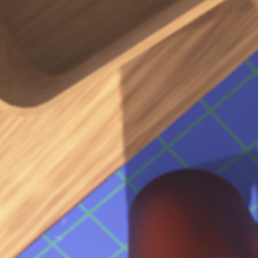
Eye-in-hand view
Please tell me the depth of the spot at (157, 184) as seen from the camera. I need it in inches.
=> Approximately 10.9 in
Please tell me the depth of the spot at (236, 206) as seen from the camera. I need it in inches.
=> Approximately 9.7 in
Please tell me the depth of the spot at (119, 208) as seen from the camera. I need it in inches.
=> Approximately 11.6 in
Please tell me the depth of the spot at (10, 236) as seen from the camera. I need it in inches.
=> Approximately 11.9 in
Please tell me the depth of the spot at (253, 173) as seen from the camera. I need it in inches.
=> Approximately 11.3 in
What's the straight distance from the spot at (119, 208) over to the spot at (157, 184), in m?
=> Approximately 0.036 m
